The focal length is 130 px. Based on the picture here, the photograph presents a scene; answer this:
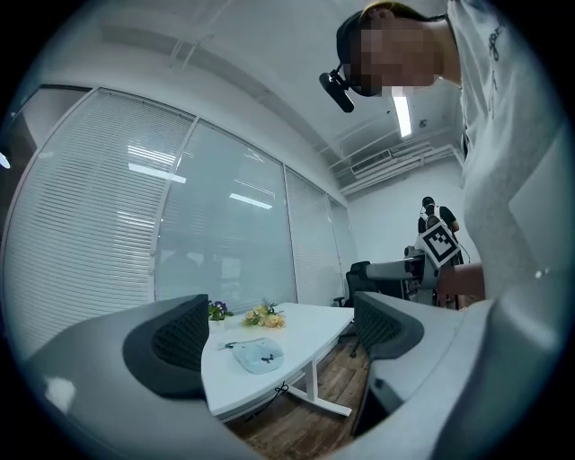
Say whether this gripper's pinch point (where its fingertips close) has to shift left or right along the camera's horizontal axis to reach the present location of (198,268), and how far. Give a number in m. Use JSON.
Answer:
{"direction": "left", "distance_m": 0.533}

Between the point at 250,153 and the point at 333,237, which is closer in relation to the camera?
the point at 250,153

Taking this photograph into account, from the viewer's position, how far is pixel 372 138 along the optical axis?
7.440 ft

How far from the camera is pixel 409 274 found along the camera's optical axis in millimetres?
177

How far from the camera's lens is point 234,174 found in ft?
3.474

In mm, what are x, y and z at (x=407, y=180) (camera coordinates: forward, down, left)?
(2397, -1102, -2745)

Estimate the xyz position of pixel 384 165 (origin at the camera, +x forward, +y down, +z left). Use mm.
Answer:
(2298, -1294, -2018)

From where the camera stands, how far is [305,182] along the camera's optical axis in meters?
1.923

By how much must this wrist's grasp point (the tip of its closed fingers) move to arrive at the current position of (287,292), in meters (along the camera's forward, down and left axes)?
(1.010, 0.510, 0.010)

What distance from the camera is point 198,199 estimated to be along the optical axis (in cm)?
79.5

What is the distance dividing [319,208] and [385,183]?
84.99 inches

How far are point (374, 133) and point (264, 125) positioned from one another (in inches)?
87.09

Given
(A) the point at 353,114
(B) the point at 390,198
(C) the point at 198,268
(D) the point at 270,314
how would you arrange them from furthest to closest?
1. (B) the point at 390,198
2. (A) the point at 353,114
3. (C) the point at 198,268
4. (D) the point at 270,314

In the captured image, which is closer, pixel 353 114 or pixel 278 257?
pixel 278 257

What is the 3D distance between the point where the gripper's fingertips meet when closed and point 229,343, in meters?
0.496

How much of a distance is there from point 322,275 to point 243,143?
68.50 inches

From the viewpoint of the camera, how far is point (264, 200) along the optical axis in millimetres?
1231

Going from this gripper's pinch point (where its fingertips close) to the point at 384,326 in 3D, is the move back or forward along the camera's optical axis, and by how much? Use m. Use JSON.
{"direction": "back", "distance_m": 0.059}

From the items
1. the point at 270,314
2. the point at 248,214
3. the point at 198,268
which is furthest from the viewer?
the point at 248,214

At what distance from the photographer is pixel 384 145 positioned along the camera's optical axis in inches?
93.10

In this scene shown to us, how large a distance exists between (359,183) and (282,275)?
8.936 feet

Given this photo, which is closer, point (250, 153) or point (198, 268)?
point (198, 268)

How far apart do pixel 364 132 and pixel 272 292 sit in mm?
3147

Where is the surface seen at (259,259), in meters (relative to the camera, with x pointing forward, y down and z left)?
(1.027, 0.242, 0.219)

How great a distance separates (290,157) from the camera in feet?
5.890

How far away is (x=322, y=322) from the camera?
0.561 m

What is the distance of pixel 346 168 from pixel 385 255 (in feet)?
7.216
